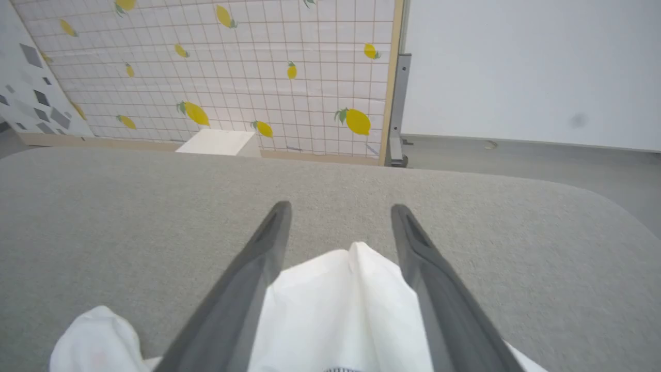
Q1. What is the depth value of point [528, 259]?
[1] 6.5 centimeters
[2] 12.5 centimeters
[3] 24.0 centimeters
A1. 3

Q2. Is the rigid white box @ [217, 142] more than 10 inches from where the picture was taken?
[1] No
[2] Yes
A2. 2

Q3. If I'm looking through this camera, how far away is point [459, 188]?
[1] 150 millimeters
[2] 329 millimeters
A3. 2

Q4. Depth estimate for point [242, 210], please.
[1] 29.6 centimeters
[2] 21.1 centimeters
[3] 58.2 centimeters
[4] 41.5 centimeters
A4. 1

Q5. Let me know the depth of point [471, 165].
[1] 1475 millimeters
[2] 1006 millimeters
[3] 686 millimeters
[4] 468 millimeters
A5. 2

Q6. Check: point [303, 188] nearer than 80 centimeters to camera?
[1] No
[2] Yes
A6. 2

